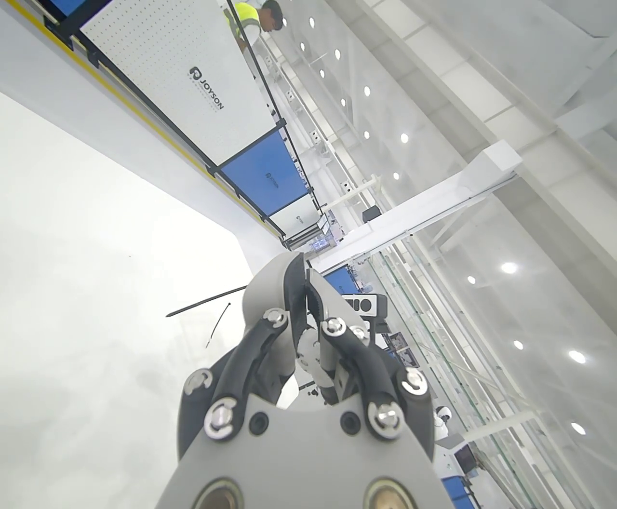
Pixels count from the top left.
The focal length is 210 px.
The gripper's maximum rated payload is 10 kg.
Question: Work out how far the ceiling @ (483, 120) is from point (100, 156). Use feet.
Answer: approximately 12.2 feet

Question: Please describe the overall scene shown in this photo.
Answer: The photo shows a grey and black robotic gripper in the foreground, in front of a large, bright white surface. Behind it is a spacious indoor facility with white and blue panels, white beams and many ceiling lights. A person wearing a high-visibility yellow garment and a dark cap is partly visible near the top.

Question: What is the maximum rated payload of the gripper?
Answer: The maximum rated payload of the gripper is 10 kg.

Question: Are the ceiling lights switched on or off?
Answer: The ceiling lights are switched on.

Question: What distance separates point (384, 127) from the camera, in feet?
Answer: approximately 12.5 feet

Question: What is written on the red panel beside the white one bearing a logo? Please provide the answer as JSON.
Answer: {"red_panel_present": false, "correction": "The panel beside the white one is blue, not red.", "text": "A small dark marking that is too indistinct to read"}

